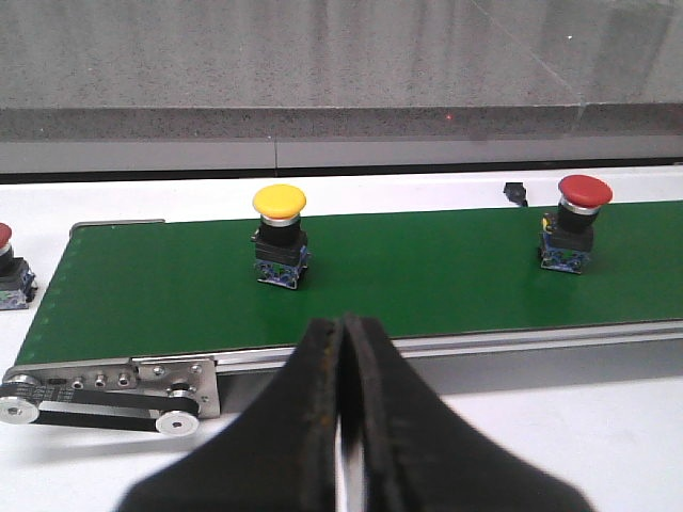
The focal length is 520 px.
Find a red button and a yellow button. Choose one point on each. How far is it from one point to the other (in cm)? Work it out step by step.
Red button: at (584, 191), depth ~ 39.4 cm
Yellow button: at (275, 202), depth ~ 36.8 cm
Difference across the image ~ 22.8 cm
Depth difference = 39.4 - 36.8 = 2.6 cm
Distance = sqrt(difference across the image**2 + depth difference**2) = sqrt(22.8**2 + 2.6**2) = 22.9 cm
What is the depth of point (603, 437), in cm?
38.9
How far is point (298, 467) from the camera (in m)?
0.061
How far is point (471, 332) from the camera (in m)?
0.376
